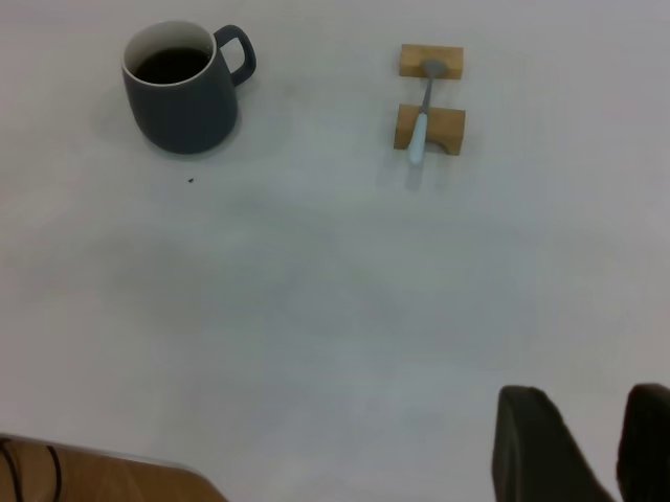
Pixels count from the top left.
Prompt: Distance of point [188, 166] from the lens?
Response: Measured from the camera, point [188, 166] is 23.1in away.

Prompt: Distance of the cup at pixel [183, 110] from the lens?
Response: Measured from the camera, the cup at pixel [183, 110] is 21.3in away.

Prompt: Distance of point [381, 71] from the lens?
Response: Measured from the camera, point [381, 71] is 25.4in away.

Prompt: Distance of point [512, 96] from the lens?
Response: Measured from the camera, point [512, 96] is 24.7in away.

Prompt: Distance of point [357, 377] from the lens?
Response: Measured from the camera, point [357, 377] is 19.1in away.

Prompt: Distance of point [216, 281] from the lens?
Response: Measured from the camera, point [216, 281] is 20.8in away.

